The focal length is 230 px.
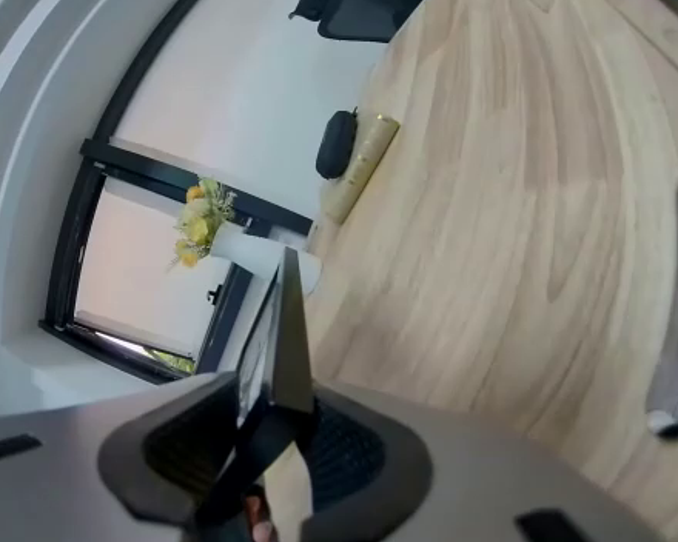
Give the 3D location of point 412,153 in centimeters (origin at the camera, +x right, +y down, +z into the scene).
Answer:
(11.2, -16.7, 32.3)

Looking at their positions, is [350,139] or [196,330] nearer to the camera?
[350,139]

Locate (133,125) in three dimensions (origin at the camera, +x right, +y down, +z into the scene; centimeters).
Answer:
(-88.6, -68.2, 67.7)

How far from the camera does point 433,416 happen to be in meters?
0.07

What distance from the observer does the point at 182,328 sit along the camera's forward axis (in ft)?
3.29

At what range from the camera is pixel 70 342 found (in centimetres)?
60.1

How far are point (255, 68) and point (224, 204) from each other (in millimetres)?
930

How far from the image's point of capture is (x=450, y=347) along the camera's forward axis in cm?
18.2

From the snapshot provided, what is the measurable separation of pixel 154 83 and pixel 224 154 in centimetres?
53.9

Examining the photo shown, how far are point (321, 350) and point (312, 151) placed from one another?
2.996ft

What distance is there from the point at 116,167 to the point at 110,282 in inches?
22.36

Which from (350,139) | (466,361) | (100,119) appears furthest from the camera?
(100,119)

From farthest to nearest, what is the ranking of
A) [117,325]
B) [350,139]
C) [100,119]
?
1. [117,325]
2. [100,119]
3. [350,139]

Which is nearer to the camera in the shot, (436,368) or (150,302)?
(436,368)

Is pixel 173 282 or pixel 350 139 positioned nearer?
pixel 350 139

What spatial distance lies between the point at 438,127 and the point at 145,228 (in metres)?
1.16

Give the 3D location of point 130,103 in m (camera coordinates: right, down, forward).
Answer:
(-0.910, -0.802, 0.648)

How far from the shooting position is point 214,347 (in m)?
0.91

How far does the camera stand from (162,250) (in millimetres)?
891

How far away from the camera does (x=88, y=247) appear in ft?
2.27

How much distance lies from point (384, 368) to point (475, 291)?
0.375ft

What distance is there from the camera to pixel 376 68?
0.61 meters

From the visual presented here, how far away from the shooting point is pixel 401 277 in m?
0.27
